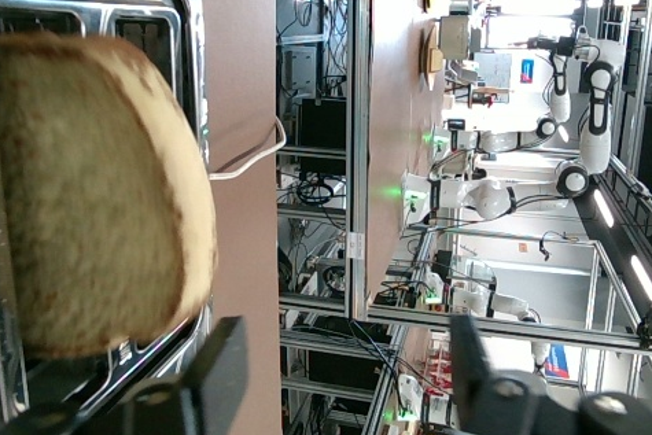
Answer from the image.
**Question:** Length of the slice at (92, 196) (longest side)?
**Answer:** About 9.5cm.

